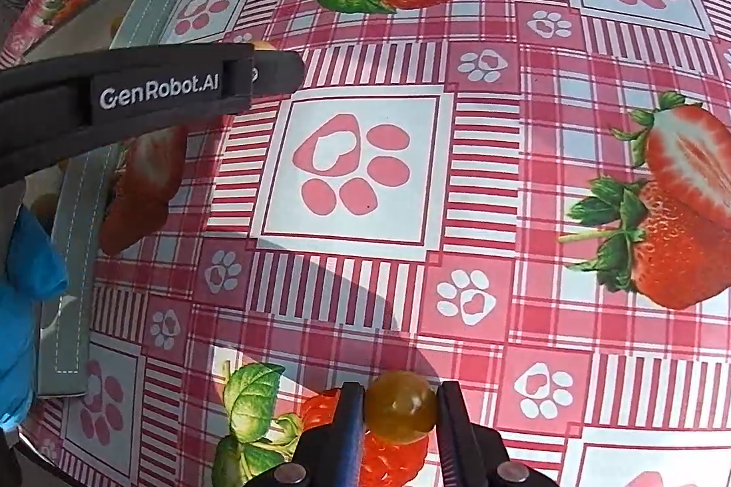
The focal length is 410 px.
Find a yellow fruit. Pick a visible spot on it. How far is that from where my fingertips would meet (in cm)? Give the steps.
Where the fingertips would meet: pixel (401, 405), depth ≈ 12.9 cm
Yellow fruit: pixel (399, 401), depth ≈ 11.1 cm
Ahead = object depth - fingertip depth = 11.1 - 12.9 = -1.8 cm
Right of the fingertips ≈ -0.1 cm
Down from the fingertips ≈ -0.6 cm
Total distance = √(ahead² + right² + down²) = √((-1.8)² + (-0.1)² + (-0.6)²) = 1.9 cm
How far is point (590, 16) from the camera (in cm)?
13.8
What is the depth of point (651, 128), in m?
0.126
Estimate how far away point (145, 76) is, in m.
0.059
